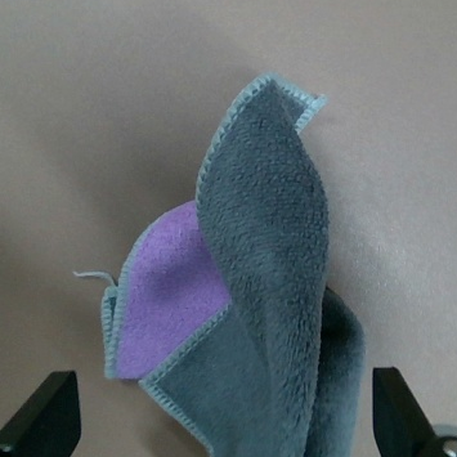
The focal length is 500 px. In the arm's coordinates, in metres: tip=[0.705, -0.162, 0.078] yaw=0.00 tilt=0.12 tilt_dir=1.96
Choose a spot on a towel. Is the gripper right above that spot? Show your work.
Towel: at (227, 323)
Going straight down, the gripper lands at: (243, 319)
Error right in the picture ≈ -0.008 m
Error up in the picture ≈ -0.004 m
Picture right, in the arm's axes = (cos(yaw), sin(yaw)) = (cos(0.00), sin(0.00)) = (1.000, 0.000)
Picture up, in the arm's axes = (-sin(yaw), cos(yaw)) = (0.000, 1.000)
Move = error right × picture right + error up × picture up = -0.008 × (1.000, 0.000) + (-0.004) × (0.000, 1.000) = (-0.008, -0.004) m
New position = tip + move = (0.705, -0.162) + (-0.008, -0.004) = (0.697, -0.166) m
Length of the move = √((-0.008)² + (-0.004)²) = 0.009 m
Lined up (within 0.02 m)? 0.009 < 0.02, so yes
